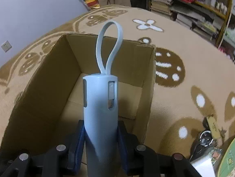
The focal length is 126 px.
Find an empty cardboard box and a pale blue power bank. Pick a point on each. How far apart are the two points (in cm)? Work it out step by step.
Empty cardboard box: pixel (52, 86), depth ≈ 19.1 cm
Pale blue power bank: pixel (101, 119), depth ≈ 9.7 cm
Offset across the image ≈ 8.3 cm
Depth offset = 19.1 - 9.7 = 9.4 cm
Straight-line distance = sqrt(offset across the image^2 + depth offset^2) = sqrt(8.3^2 + 9.4^2) = 12.5 cm
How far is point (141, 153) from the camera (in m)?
0.069
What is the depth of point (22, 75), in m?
0.327
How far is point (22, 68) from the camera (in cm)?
35.2
